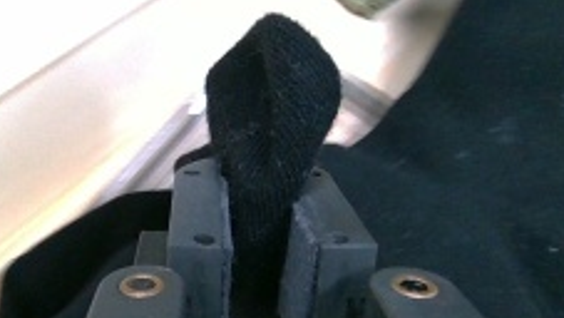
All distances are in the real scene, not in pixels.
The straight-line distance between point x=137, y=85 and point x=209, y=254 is 102 mm.
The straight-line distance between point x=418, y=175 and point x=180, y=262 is 120 mm.
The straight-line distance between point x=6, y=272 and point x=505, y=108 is 167 mm.
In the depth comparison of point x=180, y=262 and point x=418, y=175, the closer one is point x=180, y=262.
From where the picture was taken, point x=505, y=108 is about 189 mm away.
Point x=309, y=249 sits 83 mm from the camera.
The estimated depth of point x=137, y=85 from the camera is 166 mm.
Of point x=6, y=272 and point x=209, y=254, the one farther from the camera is point x=6, y=272.
